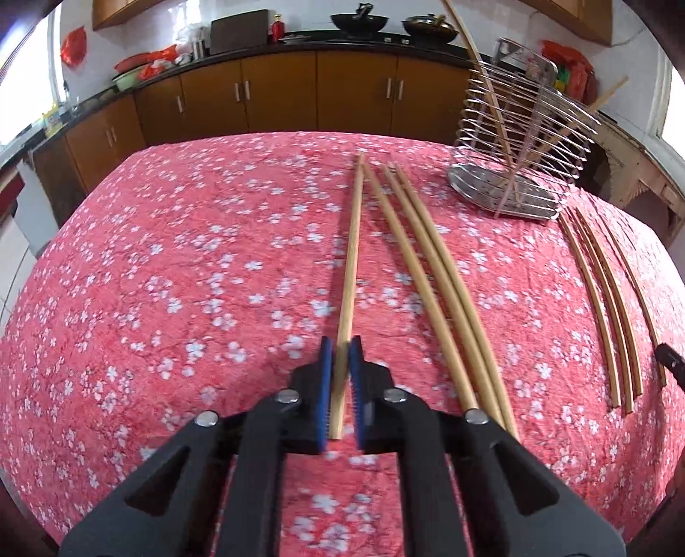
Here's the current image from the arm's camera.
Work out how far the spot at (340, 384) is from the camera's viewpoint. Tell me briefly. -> From the lens, the spot at (340, 384) is about 4.6 in away.
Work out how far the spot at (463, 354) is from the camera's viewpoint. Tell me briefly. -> From the lens, the spot at (463, 354) is about 5.1 in away.
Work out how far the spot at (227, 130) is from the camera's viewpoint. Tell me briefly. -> From the lens, the spot at (227, 130) is about 47.1 in away.
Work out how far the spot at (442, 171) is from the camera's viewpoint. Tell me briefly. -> From the lens, the spot at (442, 171) is about 10.1 in away.
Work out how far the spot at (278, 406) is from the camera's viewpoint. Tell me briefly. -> From the lens, the spot at (278, 406) is about 2.9 in away.
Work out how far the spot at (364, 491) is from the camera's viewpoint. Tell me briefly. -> From the lens, the spot at (364, 491) is about 3.4 in away.
